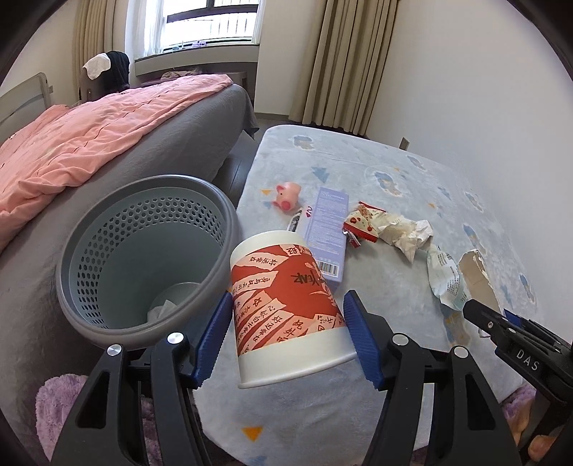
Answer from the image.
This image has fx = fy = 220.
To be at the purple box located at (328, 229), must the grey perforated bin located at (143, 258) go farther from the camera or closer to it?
Closer
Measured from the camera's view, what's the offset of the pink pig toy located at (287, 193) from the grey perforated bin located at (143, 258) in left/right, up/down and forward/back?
Right by 27.6 cm, up by 9.3 cm, back by 7.1 cm
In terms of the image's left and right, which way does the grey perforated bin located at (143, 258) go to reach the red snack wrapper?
Right
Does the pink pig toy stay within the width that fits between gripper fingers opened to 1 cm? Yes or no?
No
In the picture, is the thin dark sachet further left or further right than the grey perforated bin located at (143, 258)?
Right
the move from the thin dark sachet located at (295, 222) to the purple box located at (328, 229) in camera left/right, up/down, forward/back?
Right by 3.5 cm, down by 1.2 cm, back by 3.2 cm
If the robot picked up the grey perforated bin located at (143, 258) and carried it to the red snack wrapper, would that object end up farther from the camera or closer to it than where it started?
Closer
